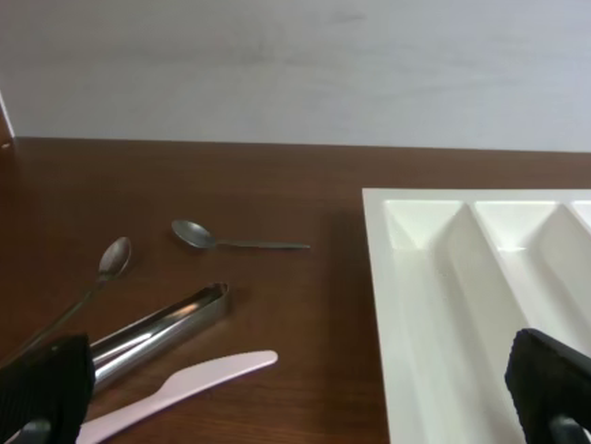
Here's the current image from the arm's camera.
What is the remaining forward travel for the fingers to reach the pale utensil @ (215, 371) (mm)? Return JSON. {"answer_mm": 144}
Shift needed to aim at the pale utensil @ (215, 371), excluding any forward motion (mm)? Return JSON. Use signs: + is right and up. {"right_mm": -58, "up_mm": -161}
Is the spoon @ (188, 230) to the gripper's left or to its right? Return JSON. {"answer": "left"}
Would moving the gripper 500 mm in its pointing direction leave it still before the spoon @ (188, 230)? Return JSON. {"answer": false}
